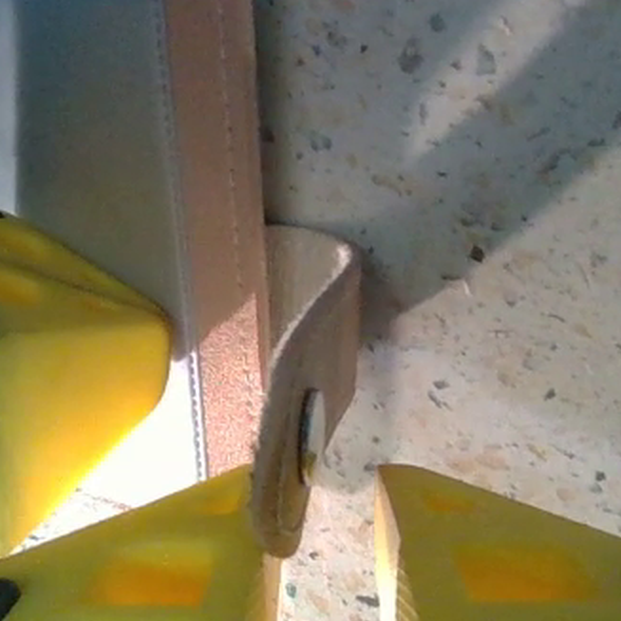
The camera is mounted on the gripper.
<question>The card holder @ (x=217, y=145) left of the jaws? Yes or no?</question>
<answer>Yes</answer>
<question>Is it true that advancing the gripper 2.9 inches would make its fingertips undershoot the card holder @ (x=217, y=145)? Yes or no?</question>
<answer>No</answer>
